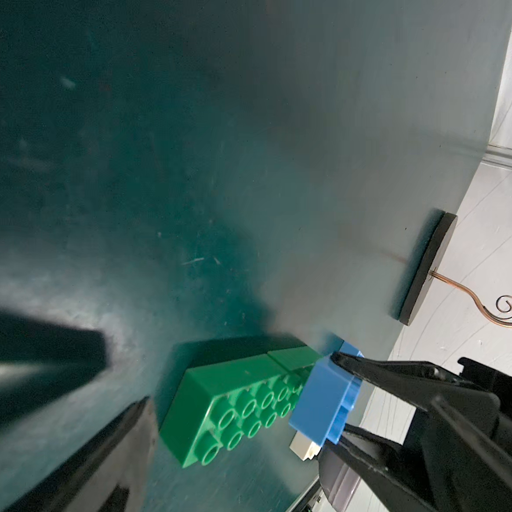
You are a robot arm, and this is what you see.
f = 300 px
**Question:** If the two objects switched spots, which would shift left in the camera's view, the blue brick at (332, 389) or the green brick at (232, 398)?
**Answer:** the blue brick

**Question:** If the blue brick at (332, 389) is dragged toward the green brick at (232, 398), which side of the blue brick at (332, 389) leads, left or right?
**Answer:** left

